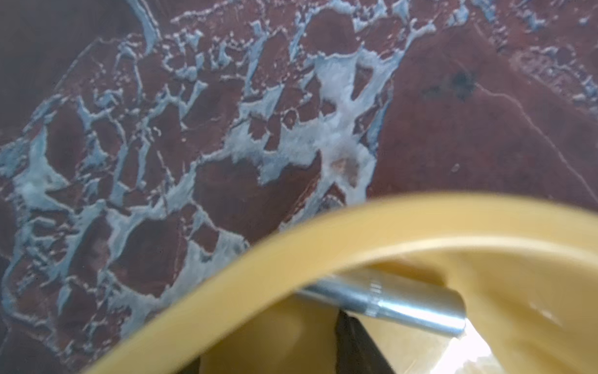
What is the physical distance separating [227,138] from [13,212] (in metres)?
0.076

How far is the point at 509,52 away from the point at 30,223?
16.3cm

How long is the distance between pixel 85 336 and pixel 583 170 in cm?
16.3

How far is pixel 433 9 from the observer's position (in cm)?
10.3

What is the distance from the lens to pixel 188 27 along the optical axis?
10.0 centimetres

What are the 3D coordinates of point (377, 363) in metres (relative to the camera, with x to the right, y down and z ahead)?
(0.017, 0.037, 0.081)

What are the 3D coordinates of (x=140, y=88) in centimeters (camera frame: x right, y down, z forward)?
(-5.3, -3.0, 10.1)

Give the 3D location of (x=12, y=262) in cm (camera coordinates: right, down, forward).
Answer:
(-9.6, 2.3, 10.4)

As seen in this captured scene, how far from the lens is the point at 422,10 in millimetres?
103

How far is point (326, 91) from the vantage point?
0.104 metres

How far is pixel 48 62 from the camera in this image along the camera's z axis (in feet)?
0.327

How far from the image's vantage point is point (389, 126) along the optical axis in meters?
0.105

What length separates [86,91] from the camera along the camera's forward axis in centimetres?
10.1

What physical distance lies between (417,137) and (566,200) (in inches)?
1.87

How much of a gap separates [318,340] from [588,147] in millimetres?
98

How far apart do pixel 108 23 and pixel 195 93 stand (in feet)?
0.124

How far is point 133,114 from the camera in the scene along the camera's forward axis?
0.102m

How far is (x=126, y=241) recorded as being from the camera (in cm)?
10.5
